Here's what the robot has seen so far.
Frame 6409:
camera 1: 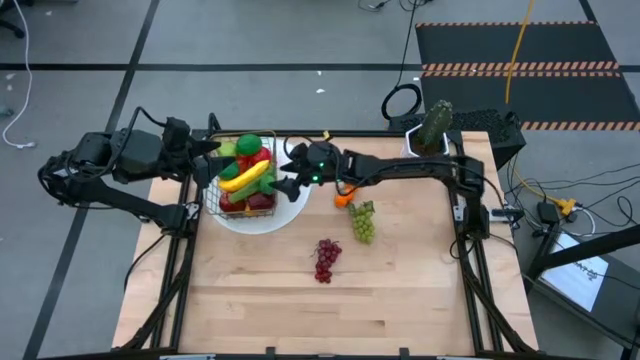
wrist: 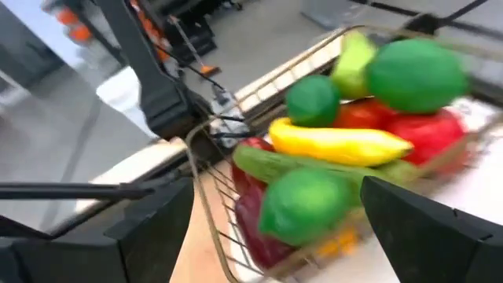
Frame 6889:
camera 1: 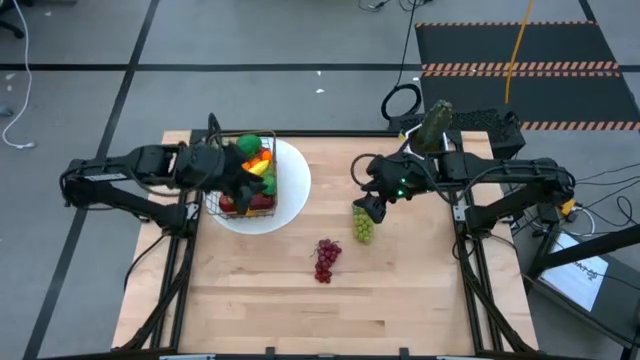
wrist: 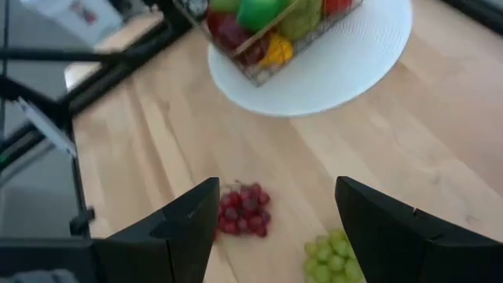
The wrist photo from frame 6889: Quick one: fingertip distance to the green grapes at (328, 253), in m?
approximately 0.221 meters
